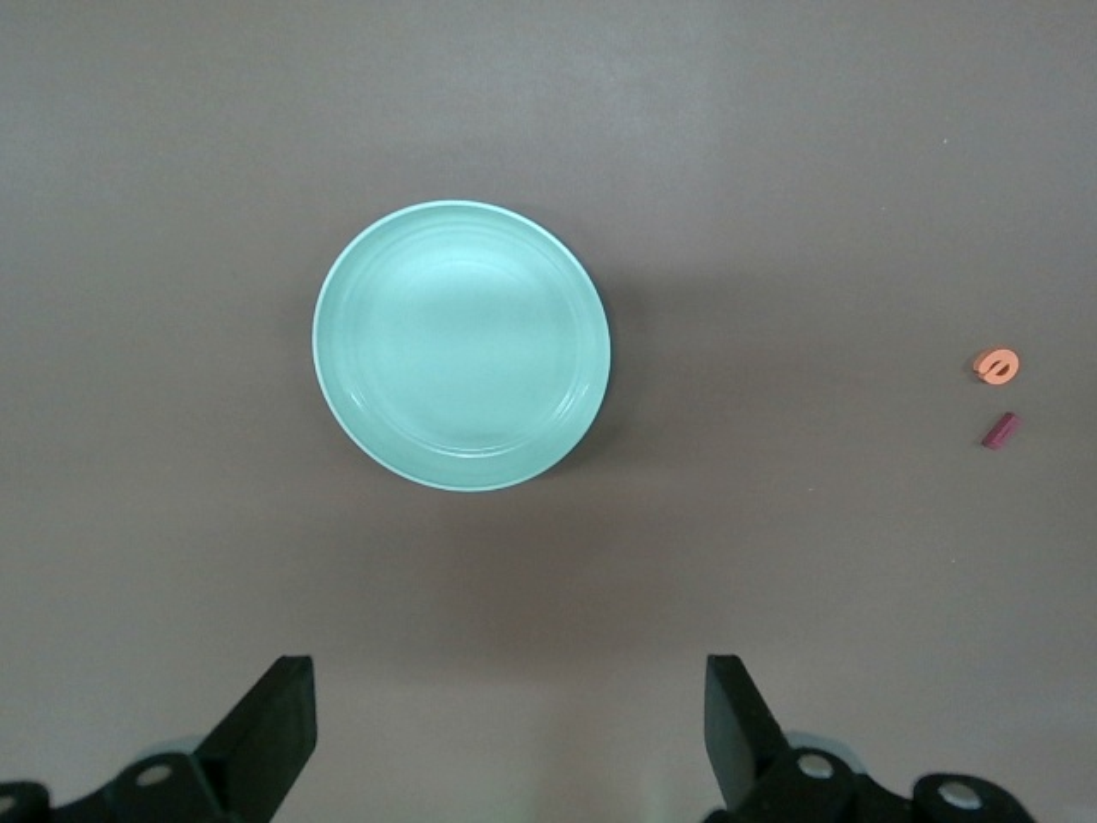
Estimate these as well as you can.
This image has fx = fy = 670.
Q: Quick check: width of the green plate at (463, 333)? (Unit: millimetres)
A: 196 millimetres
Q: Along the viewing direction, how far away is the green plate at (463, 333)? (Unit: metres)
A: The green plate at (463, 333) sits about 0.457 metres away.
